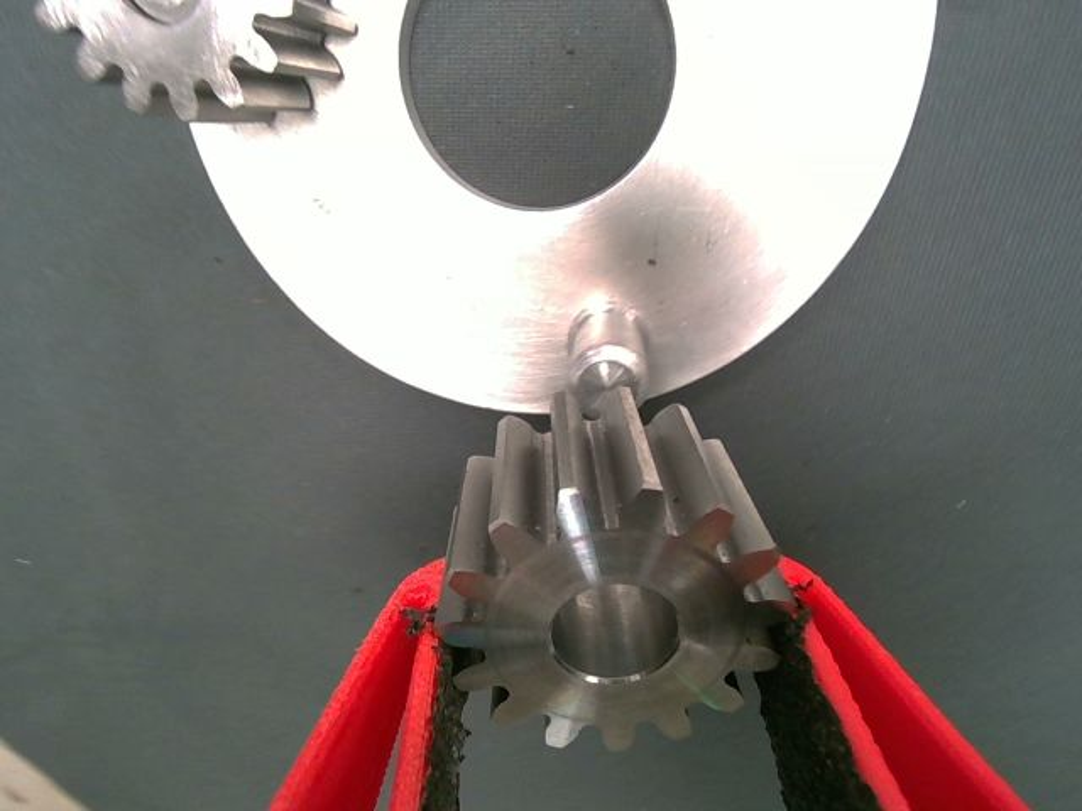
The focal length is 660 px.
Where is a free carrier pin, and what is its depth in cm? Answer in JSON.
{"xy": [602, 348], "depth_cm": 12.4}
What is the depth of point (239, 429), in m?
0.169
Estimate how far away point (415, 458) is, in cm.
16.7
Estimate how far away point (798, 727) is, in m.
0.075
